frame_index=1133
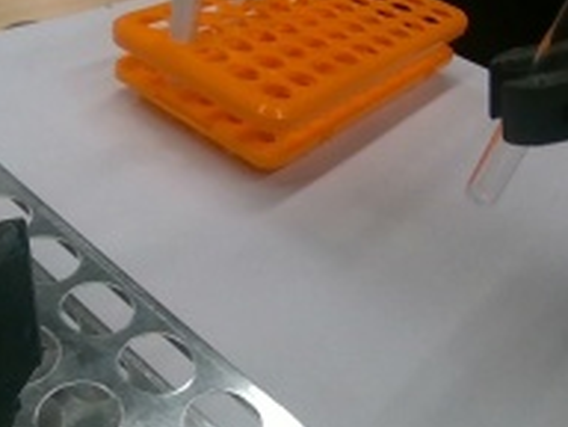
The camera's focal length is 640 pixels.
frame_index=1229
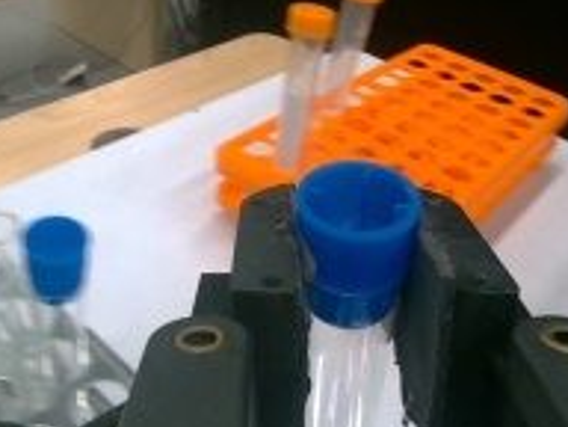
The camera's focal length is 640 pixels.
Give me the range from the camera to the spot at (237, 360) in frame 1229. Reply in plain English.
Roughly 7 cm from the viewpoint.

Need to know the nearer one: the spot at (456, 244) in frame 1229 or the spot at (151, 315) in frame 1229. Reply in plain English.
The spot at (456, 244) in frame 1229, I think.

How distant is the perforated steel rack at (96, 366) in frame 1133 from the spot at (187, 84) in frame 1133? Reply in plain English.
~21 cm

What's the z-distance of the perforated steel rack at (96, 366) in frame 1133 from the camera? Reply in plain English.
The depth is 16 cm.

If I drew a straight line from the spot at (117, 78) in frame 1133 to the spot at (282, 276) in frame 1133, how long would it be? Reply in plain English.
Straight line: 19 cm.

